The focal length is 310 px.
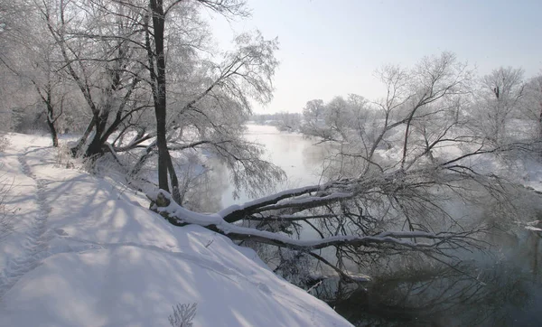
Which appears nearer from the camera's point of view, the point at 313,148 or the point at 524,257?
the point at 524,257

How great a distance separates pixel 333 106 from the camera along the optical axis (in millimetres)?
18328

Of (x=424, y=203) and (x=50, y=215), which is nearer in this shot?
(x=50, y=215)

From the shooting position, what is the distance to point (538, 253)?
10094 mm

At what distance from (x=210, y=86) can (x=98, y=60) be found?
127 inches

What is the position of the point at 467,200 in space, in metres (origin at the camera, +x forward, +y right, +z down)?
(9.29, 5.81, 1.08)

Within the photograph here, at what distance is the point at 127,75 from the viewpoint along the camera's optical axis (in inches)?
373

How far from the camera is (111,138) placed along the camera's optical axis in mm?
18375

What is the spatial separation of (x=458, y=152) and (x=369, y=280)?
37.9ft

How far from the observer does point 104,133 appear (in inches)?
481

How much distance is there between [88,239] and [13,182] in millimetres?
3480

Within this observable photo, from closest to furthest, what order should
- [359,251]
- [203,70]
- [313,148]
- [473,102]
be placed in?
[359,251]
[203,70]
[473,102]
[313,148]

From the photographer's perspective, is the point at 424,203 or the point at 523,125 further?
the point at 523,125

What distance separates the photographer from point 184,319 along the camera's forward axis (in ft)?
6.41

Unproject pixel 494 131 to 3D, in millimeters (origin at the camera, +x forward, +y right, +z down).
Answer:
(11641, 8291, -1189)

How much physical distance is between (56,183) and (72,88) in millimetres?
5603

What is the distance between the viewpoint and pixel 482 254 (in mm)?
9523

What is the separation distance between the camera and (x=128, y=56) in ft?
27.5

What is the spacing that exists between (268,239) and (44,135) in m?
23.2

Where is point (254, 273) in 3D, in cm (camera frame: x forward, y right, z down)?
(488, -26, 171)

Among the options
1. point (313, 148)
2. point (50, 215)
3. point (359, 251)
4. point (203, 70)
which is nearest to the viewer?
point (50, 215)

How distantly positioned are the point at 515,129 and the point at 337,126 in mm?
12403

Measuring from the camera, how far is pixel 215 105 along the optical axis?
9.85 meters
